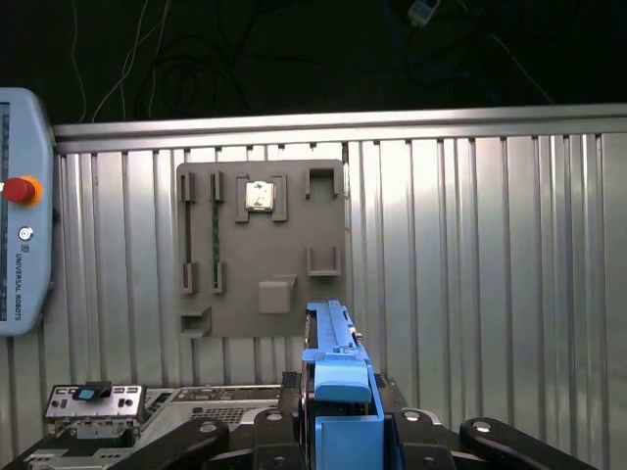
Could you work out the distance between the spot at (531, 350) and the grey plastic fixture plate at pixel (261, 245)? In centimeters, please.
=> My estimate is 36.8 centimeters.
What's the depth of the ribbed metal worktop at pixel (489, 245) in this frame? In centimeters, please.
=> Depth: 48.8 centimeters.
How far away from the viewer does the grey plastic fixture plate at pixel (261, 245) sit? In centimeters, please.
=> Estimated at 47.8 centimeters.
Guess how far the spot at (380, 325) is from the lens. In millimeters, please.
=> About 490 millimeters from the camera.
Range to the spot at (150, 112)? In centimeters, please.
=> Around 134.0 centimeters.
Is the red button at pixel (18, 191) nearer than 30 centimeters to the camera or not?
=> no
